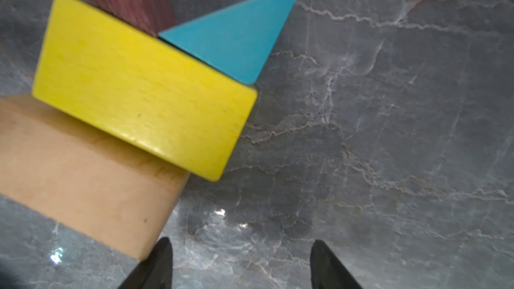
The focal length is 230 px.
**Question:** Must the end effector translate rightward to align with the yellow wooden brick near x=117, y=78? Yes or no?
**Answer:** No.

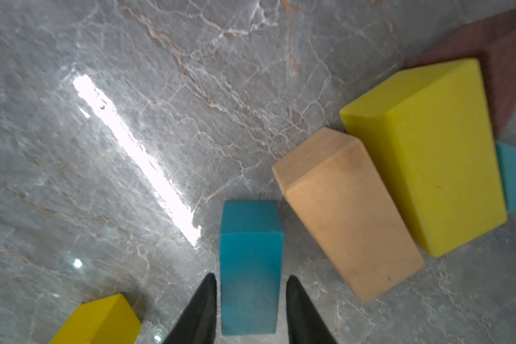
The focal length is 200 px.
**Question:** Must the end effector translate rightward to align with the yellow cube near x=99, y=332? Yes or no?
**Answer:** No.

